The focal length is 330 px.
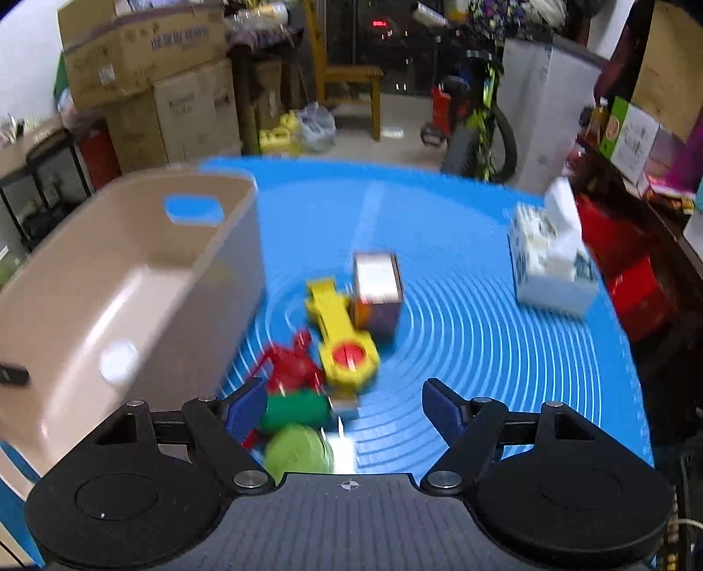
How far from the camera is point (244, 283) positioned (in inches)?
10.35

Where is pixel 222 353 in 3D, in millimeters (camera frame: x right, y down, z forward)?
(-100, 35, 241)

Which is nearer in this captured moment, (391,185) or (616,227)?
(391,185)

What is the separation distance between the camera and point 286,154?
1326 millimetres

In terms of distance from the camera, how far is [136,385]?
139 mm

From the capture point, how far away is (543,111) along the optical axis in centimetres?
96.6

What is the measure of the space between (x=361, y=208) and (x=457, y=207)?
0.142 metres

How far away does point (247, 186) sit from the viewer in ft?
0.834

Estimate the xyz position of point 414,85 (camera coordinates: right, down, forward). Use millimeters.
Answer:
(592, -2063, 2492)

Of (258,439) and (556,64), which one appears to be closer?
(258,439)

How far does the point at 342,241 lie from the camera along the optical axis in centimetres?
38.4

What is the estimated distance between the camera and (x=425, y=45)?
7.055 ft

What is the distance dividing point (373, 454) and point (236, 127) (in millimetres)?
1183

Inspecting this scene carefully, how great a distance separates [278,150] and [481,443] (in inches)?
57.99

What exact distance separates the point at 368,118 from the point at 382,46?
3.341 feet

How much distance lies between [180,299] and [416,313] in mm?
215

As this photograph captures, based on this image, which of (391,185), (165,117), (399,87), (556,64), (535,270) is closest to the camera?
(535,270)

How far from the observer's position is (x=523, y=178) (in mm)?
1222

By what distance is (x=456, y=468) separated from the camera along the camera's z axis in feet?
0.202

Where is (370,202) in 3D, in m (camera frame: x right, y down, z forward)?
(0.027, -0.149, 0.444)

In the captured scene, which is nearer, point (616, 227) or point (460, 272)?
point (460, 272)

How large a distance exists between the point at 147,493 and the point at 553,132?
149.4 cm

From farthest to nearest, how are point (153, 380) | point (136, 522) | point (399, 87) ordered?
point (399, 87) → point (153, 380) → point (136, 522)
